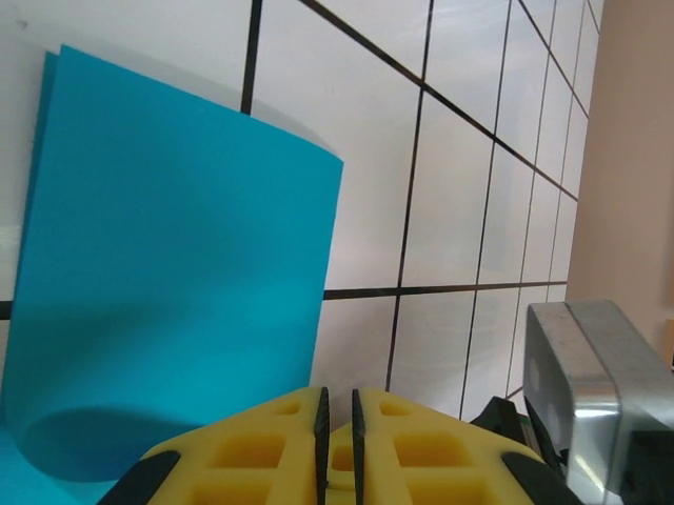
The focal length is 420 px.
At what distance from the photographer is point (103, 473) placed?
0.10 m

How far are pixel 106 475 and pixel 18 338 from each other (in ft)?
0.14

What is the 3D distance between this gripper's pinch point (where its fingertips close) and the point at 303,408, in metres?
0.02

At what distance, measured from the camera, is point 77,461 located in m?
0.10

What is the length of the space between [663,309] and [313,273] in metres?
0.53

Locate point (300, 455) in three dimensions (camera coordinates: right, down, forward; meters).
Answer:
(-0.005, 0.031, 0.063)

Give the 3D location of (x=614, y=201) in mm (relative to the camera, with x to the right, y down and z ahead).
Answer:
(357, -68, 527)

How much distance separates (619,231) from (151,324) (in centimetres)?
58.3

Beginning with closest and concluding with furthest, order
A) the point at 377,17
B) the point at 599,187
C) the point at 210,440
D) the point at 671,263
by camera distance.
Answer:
the point at 210,440, the point at 377,17, the point at 671,263, the point at 599,187

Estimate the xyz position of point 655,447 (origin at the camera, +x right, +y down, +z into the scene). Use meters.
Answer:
(0.067, 0.040, 0.087)

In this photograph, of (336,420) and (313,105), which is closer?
(313,105)

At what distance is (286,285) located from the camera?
0.14m

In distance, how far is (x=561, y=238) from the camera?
18.04 inches

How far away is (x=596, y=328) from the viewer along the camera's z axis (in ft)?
0.36

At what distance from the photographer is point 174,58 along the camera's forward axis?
0.11 m

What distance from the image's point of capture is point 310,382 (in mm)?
160

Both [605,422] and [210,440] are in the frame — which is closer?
[210,440]

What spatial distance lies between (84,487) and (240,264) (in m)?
0.07

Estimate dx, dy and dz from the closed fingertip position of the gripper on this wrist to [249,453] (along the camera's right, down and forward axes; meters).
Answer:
(-0.016, 0.000, -0.022)

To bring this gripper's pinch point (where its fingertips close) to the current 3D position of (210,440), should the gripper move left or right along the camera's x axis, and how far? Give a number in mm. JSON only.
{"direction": "left", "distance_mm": 22}

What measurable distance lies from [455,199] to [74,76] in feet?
0.65

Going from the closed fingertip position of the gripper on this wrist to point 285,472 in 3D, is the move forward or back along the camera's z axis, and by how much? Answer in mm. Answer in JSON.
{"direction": "back", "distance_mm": 35}

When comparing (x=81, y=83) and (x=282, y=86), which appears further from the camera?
(x=282, y=86)

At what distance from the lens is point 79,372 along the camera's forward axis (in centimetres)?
9.7

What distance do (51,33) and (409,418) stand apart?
105mm

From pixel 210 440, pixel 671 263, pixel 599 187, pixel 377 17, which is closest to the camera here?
pixel 210 440

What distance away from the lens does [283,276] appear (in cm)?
14.3
